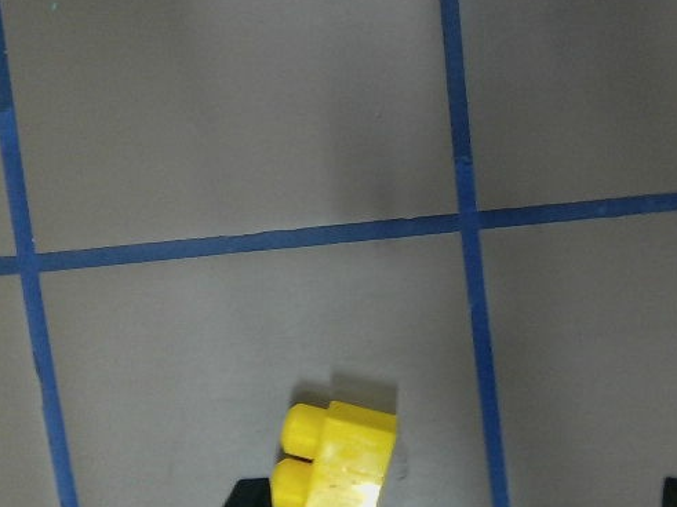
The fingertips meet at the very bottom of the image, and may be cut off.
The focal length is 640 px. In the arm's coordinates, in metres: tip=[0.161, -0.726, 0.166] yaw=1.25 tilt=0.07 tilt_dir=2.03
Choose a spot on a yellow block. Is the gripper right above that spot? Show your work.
Yellow block: pixel (349, 441)
Where the gripper would land: (433, 349)
Offset right in the picture ≈ -0.043 m
Offset up in the picture ≈ -0.042 m
Picture right, in the arm's axes = (cos(yaw), sin(yaw)) = (cos(1.25), sin(1.25)) = (0.315, 0.949)
Picture up, in the arm's axes = (-sin(yaw), cos(yaw)) = (-0.949, 0.315)
Move = offset right * picture right + offset up * picture up = -0.043 * (0.315, 0.949) + (-0.042) * (-0.949, 0.315) = (0.026, -0.054) m
Goal = tip + move = (0.161, -0.726) + (0.026, -0.054) = (0.187, -0.780) m
Distance to move = sqrt(0.026^2 + (-0.054)^2) = 0.060 m
Lined up (within 0.02 m)? 0.060 >= 0.02, so no
